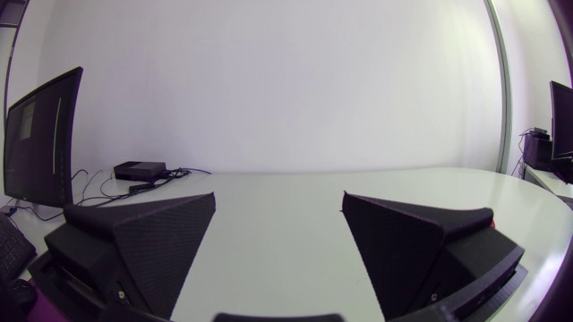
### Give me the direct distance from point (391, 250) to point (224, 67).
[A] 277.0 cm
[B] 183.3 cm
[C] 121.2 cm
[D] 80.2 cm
D

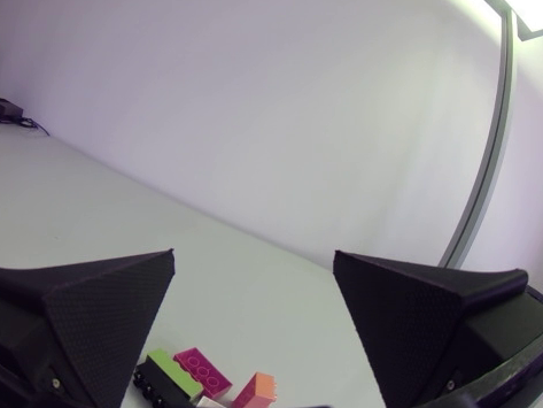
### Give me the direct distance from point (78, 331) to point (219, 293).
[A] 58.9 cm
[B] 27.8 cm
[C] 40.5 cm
C

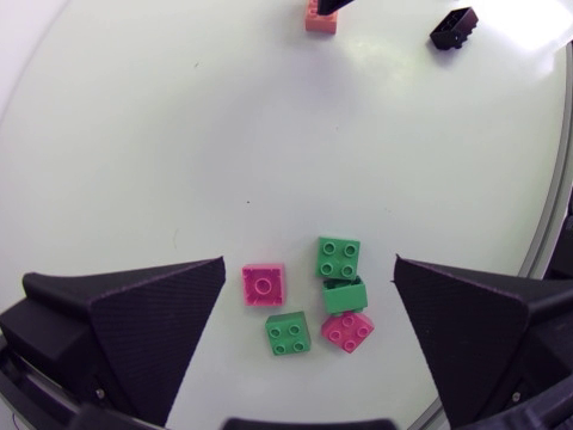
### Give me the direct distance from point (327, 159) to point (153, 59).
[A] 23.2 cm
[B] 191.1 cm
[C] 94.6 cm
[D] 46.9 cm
A

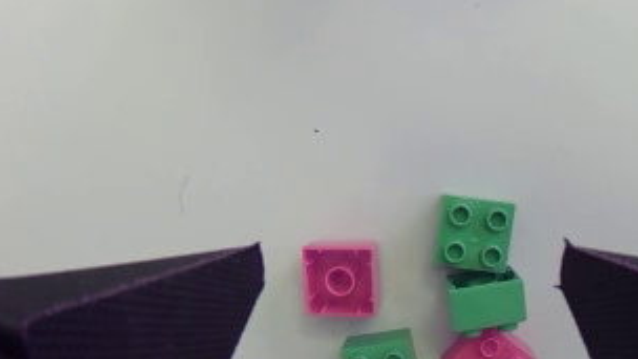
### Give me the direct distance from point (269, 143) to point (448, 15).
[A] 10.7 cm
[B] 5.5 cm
A

